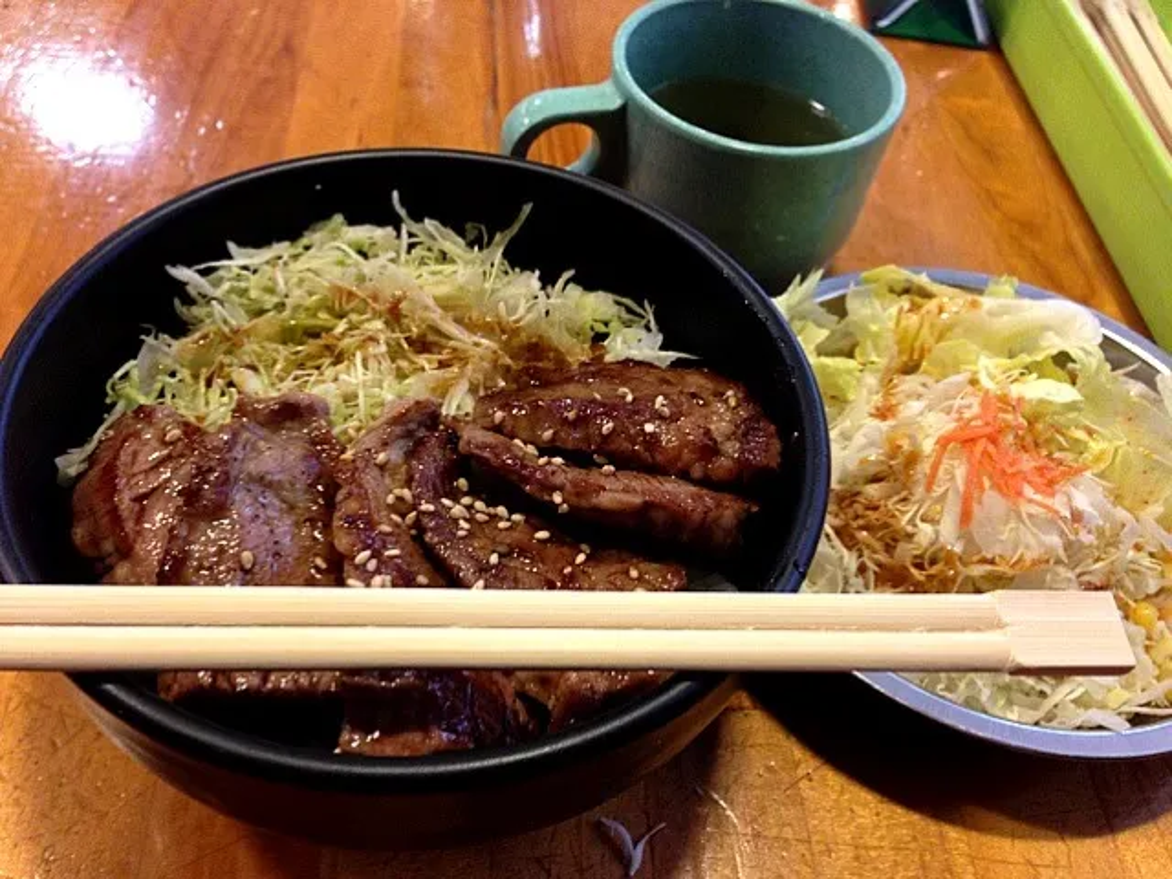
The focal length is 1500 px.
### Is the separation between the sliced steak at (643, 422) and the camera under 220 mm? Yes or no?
No

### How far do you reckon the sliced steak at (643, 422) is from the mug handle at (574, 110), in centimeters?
~10.3 cm

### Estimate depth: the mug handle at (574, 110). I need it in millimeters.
~395 mm

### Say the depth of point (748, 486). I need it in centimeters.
~32.8 cm

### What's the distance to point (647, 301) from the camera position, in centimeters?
~36.3 cm

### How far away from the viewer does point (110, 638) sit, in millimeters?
~264 mm

